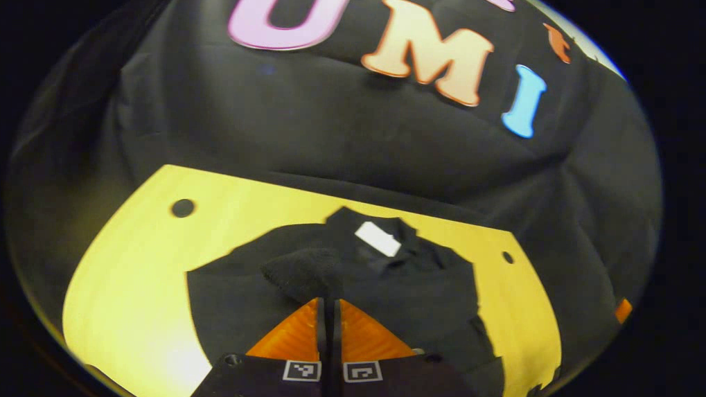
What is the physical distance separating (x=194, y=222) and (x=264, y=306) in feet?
0.69

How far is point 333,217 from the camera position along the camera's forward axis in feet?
1.35

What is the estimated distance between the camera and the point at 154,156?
18.82 inches

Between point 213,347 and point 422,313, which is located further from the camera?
point 422,313

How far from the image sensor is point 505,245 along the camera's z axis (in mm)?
527

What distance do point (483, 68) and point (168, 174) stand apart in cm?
87.5

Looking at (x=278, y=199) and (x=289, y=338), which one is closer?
(x=289, y=338)

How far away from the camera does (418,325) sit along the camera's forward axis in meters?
0.26

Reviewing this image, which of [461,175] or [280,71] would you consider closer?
[280,71]

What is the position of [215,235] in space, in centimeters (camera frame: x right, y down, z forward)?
(-21.9, 6.6, 29.7)

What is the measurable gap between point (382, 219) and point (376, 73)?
0.38m

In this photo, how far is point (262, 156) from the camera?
540mm

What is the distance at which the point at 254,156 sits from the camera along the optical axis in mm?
536

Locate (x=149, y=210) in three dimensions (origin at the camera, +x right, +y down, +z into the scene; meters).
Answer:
(-0.376, 0.023, 0.278)

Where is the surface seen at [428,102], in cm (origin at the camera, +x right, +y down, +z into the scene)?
(19.6, -27.7, 48.7)

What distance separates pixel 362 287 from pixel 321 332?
21.8 cm

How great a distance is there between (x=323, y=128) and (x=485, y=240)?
1.775 feet

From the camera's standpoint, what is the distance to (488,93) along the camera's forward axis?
475mm

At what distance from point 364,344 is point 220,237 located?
30.5cm

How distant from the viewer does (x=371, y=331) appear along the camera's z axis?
92 mm

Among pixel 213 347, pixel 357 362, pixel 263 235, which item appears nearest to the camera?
pixel 357 362

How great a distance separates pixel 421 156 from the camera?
581mm

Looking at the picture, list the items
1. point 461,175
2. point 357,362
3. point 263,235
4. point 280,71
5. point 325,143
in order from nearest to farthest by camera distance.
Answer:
1. point 357,362
2. point 263,235
3. point 280,71
4. point 325,143
5. point 461,175
